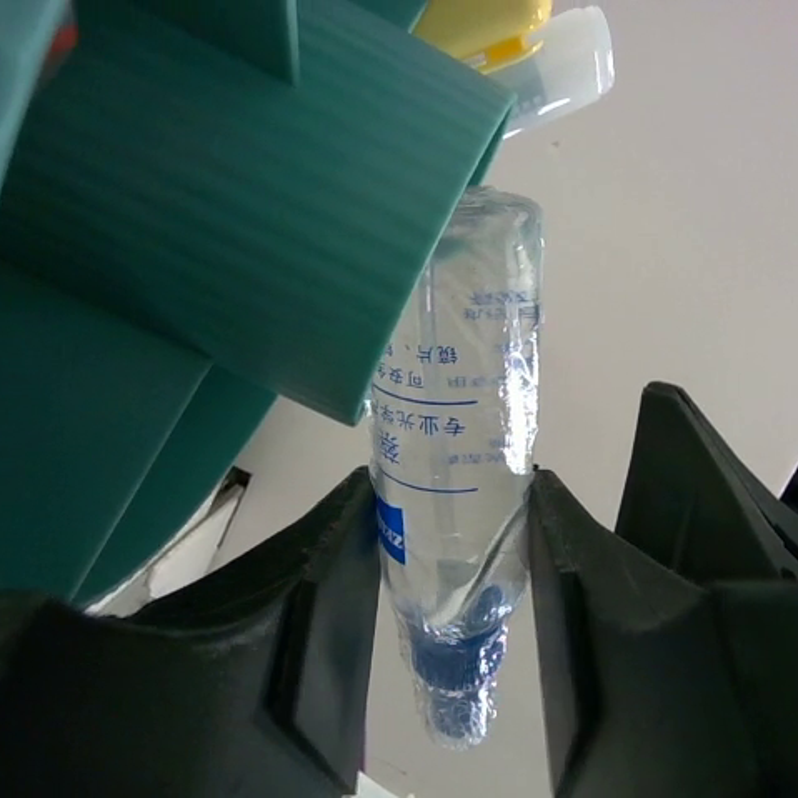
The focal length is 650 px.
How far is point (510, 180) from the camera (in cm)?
68.2
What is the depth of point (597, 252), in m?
0.696
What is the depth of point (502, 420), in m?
0.119
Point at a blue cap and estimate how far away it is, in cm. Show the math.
Position in the image: (458, 660)
Endpoints: (416, 695), (494, 685)
Apparent size = sqrt((494 - 416)**2 + (695 - 685)**2) = 79 px
True size ~ 1.8 cm
Distance = focal length * true size / apparent size = 650 * 1.8 / 79 = 14.8 cm
